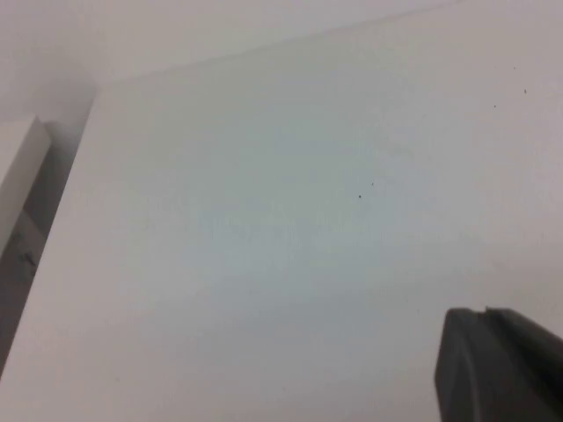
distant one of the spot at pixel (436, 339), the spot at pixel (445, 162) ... the spot at pixel (445, 162)
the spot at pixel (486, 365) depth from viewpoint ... 8.9 centimetres
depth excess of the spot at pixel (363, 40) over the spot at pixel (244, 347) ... 25.1 centimetres
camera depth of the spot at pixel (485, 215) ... 34.9 centimetres
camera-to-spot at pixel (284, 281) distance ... 35.2 centimetres
